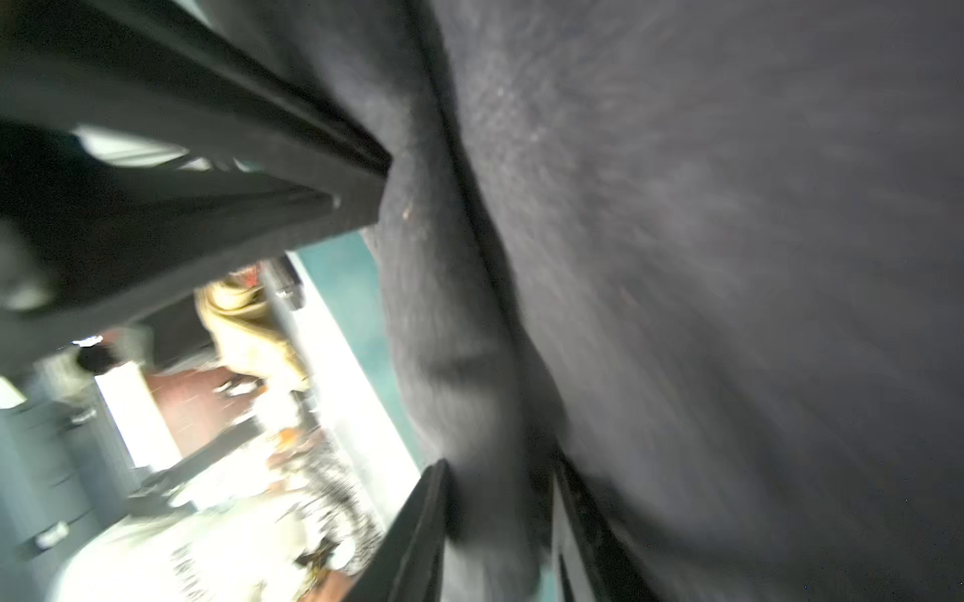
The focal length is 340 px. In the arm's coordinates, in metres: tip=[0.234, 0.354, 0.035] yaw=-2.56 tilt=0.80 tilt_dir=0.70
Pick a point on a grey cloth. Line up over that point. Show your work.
Grey cloth: at (668, 241)
Where the gripper would land: (486, 490)
Offset right in the image ≈ 0.024 m
Offset up in the image ≈ 0.074 m
Image right, in the arm's axes = (cos(yaw), sin(yaw)) = (cos(-2.56), sin(-2.56)) = (-0.836, -0.549)
Image up, in the arm's axes = (-sin(yaw), cos(yaw)) = (0.549, -0.836)
Move = offset right · image right + offset up · image up = 0.024 · (-0.836, -0.549) + 0.074 · (0.549, -0.836) = (0.021, -0.075) m
Goal = tip + move = (0.234, 0.354) + (0.021, -0.075) = (0.255, 0.279) m
Distance to move = √(0.021² + (-0.075)²) = 0.078 m
Lined up to begin with (within 0.02 m)? 0.078 ≥ 0.02, so no
